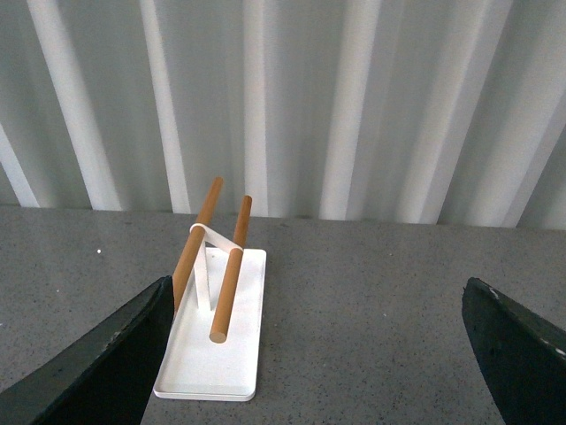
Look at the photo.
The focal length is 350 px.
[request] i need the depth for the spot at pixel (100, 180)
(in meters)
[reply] 0.641
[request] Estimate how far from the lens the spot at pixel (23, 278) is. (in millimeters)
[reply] 511
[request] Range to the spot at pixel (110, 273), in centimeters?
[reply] 52.6
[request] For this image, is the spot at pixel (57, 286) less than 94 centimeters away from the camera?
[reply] yep
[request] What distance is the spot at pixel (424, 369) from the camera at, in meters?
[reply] 0.408
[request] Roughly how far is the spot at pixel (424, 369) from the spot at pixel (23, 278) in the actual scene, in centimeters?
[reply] 56.1
